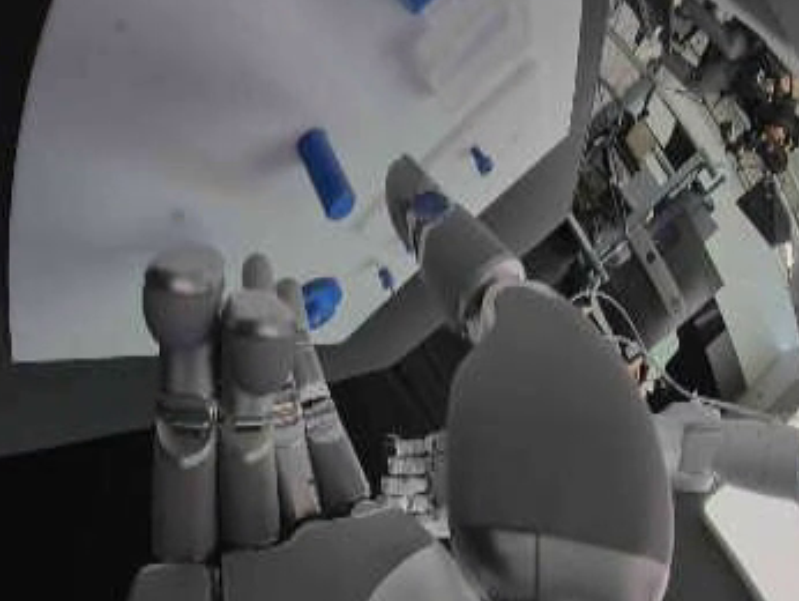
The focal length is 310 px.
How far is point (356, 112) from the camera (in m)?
0.16
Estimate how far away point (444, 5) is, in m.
0.12
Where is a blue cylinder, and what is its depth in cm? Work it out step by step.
Position in the image: (317, 153)
Opposite edges: (308, 133), (345, 216)
Size in the image = √((345 − 308)² + (216 − 133)²) = 91 px
True size ≈ 4.2 cm
Depth = focal length × true size / size in the image = 310 × 4.2 / 91 = 14.3 cm
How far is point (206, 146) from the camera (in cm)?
12.0
